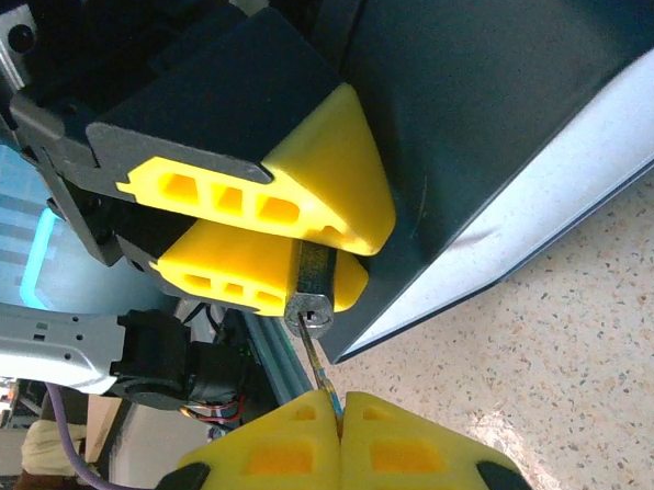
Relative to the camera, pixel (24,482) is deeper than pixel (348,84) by 242.4cm.
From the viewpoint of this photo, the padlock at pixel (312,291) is 10.7cm away.
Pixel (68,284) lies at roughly 69.7cm from the camera.
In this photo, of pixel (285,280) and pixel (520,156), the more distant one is pixel (285,280).
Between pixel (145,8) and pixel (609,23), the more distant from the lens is pixel (145,8).
